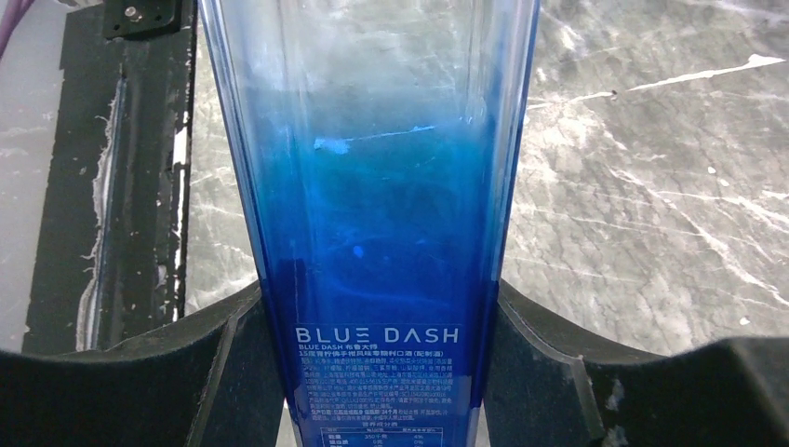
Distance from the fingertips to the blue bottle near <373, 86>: nine centimetres.
